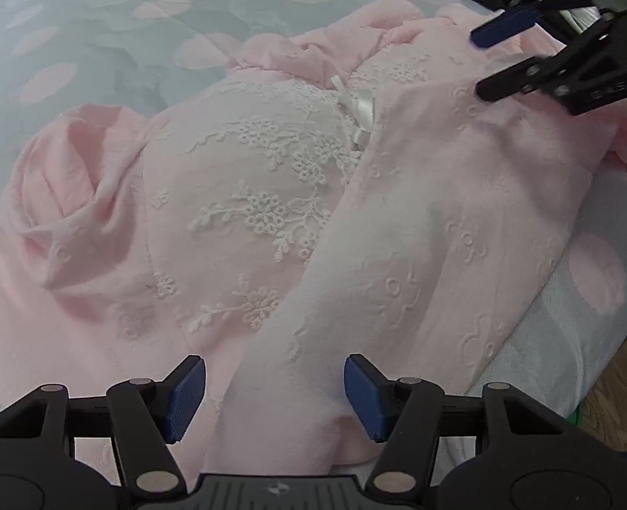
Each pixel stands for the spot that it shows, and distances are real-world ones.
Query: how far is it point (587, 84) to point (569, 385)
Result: 0.194 m.
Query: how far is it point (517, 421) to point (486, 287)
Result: 0.147 m.
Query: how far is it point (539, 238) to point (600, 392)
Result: 0.736 m.
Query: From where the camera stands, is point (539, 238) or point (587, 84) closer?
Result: Point (587, 84).
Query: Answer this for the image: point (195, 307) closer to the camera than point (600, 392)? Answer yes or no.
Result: Yes.
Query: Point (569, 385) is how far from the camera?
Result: 0.230 m.
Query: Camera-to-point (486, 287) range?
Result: 0.222 m.
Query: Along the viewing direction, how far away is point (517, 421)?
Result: 0.086 m.
